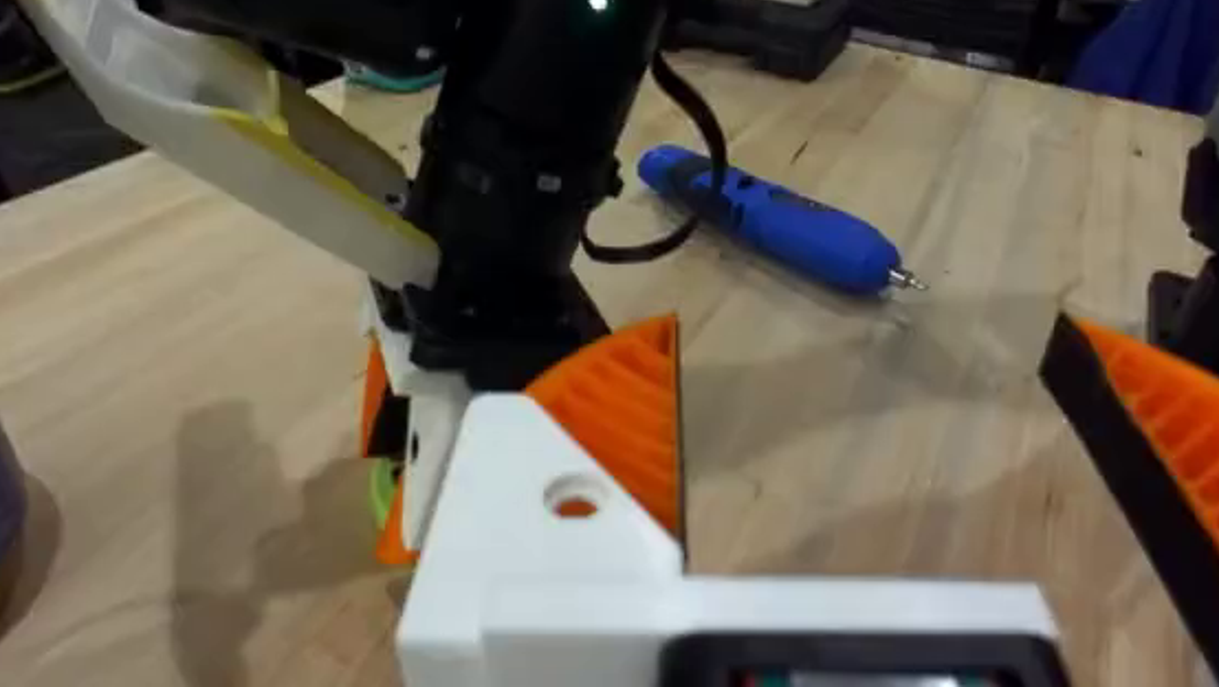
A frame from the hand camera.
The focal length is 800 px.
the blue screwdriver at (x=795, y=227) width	0.043 m
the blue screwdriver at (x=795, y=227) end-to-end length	0.219 m
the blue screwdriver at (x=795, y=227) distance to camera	0.506 m
